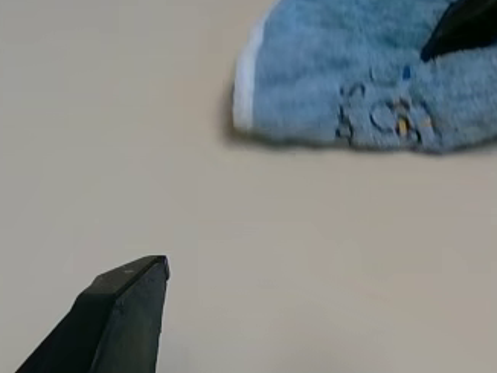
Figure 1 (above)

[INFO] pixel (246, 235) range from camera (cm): 28.4
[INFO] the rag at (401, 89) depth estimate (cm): 31.6
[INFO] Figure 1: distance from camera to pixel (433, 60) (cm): 32.3
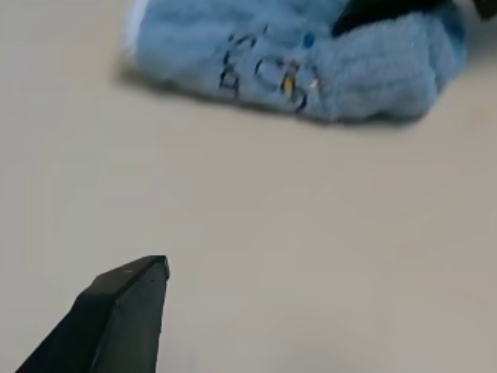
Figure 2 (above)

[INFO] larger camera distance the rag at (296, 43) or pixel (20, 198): rag at (296, 43)
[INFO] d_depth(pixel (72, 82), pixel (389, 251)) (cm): 7.0
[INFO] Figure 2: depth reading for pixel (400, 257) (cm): 27.7
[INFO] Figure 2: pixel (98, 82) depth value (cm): 35.1
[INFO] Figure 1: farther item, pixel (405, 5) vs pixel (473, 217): pixel (405, 5)
